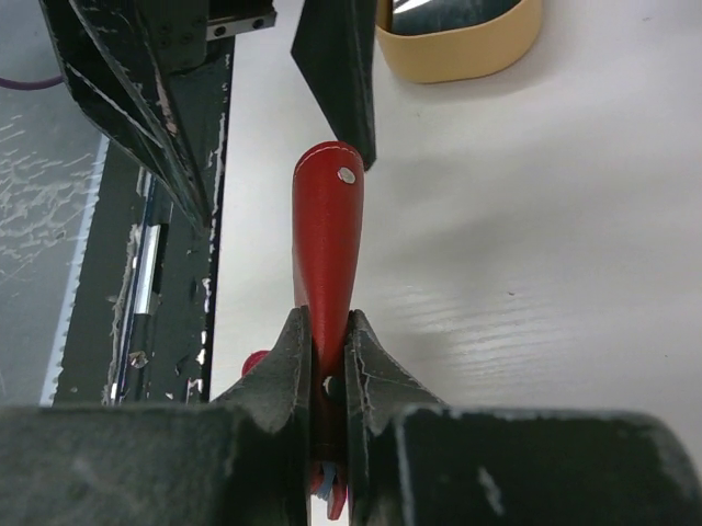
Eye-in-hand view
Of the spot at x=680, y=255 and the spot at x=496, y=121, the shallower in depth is the spot at x=680, y=255.
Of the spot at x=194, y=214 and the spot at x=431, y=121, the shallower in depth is the spot at x=194, y=214.
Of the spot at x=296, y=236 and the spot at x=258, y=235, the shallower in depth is the spot at x=296, y=236.
